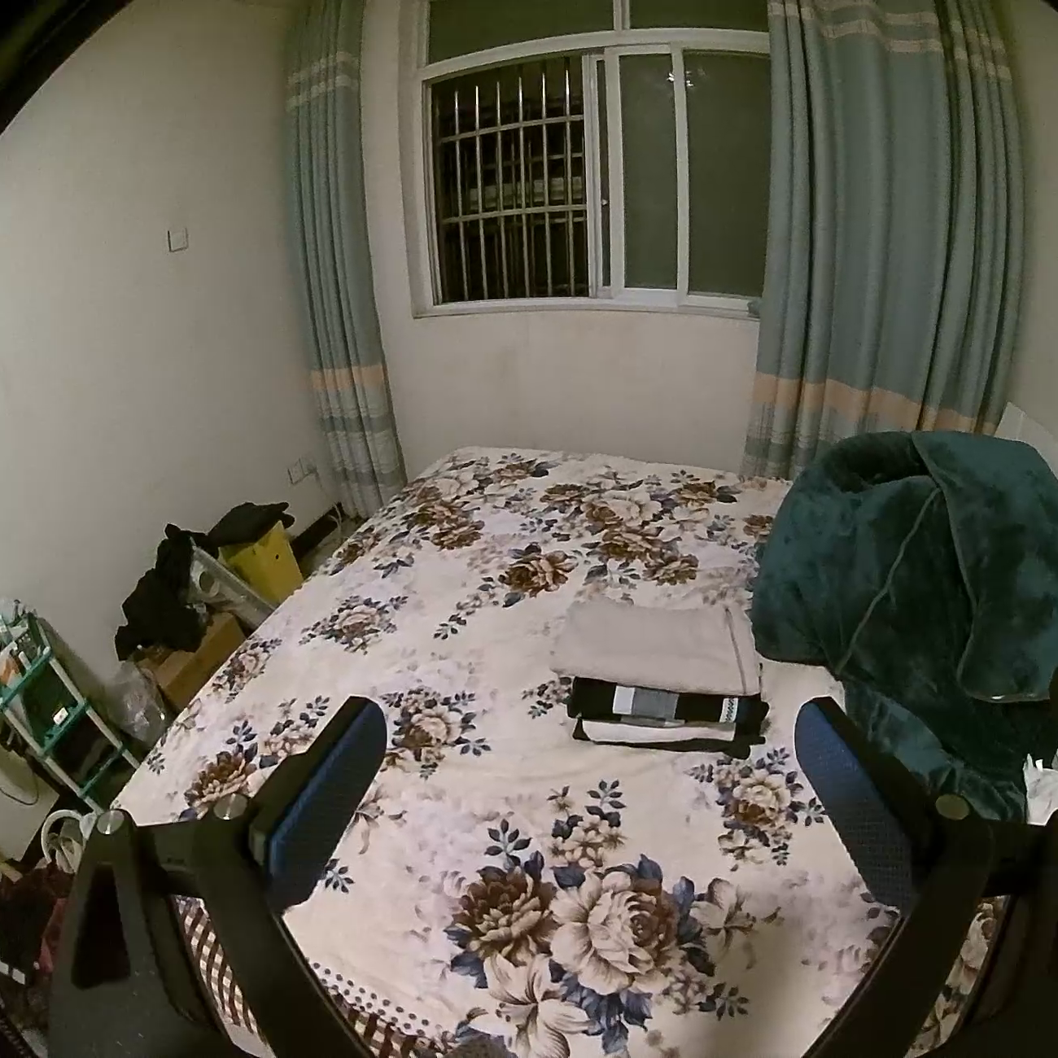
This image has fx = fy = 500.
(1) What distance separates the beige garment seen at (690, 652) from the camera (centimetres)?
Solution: about 74.8 centimetres
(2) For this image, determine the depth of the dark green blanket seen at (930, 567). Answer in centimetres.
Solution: about 78.5 centimetres
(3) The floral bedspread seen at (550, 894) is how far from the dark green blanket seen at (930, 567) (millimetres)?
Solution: about 858 millimetres
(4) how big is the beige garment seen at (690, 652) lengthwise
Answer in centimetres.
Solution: about 31.2 centimetres
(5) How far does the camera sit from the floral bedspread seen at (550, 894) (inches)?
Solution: about 22.2 inches
